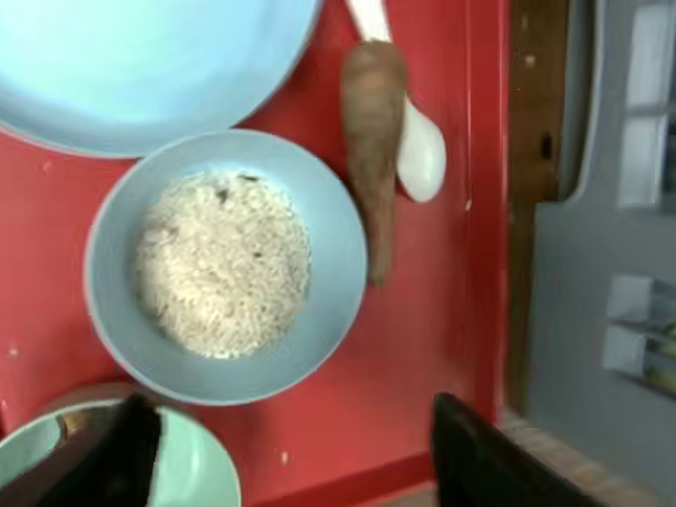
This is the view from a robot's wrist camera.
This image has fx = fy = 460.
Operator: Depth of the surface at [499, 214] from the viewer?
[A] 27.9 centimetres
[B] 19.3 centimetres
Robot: A
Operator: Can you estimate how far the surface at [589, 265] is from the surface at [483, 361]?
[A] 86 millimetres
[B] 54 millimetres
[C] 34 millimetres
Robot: A
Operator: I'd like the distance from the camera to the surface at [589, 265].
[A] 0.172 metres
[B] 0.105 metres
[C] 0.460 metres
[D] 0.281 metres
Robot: D
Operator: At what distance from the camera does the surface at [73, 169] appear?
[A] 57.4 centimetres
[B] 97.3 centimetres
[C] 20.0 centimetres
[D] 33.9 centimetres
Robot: C
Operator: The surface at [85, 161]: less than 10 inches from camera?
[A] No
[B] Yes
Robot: B
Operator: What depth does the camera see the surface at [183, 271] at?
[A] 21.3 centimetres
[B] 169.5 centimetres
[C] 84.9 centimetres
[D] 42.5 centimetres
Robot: A
